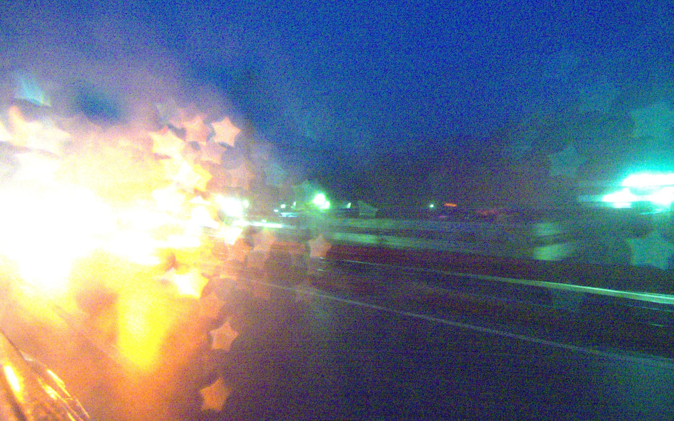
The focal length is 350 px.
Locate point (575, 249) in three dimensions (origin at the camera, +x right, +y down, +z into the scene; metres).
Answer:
(26.17, 4.23, 37.63)

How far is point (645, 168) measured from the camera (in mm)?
17891

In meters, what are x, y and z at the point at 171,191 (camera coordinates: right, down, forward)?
(-28.60, -3.03, 62.42)

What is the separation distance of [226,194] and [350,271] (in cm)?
2838

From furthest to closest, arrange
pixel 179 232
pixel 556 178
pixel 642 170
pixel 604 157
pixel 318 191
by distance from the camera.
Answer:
pixel 318 191 > pixel 556 178 > pixel 604 157 > pixel 642 170 > pixel 179 232

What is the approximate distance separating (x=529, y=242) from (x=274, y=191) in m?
26.3

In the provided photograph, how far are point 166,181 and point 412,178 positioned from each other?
48.5 m

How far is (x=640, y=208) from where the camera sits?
1766 cm

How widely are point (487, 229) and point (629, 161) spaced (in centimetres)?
1832

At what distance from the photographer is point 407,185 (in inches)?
1092

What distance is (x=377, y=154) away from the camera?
28.4 m

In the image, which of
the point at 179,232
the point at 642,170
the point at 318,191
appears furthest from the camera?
the point at 318,191

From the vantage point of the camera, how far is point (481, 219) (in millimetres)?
41721

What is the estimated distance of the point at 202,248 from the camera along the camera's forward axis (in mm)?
8207

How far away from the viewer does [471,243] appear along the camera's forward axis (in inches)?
1477

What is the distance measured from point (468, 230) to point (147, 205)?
197 feet

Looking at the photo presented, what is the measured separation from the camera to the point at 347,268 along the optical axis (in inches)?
890

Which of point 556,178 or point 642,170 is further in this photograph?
point 556,178

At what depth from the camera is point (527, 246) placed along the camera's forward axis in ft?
106

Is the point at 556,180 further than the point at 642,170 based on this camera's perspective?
Yes

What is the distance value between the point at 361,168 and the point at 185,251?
21958 mm

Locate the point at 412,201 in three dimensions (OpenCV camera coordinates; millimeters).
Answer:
(6400, -625, 27816)

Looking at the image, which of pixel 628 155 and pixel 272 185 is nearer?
pixel 628 155
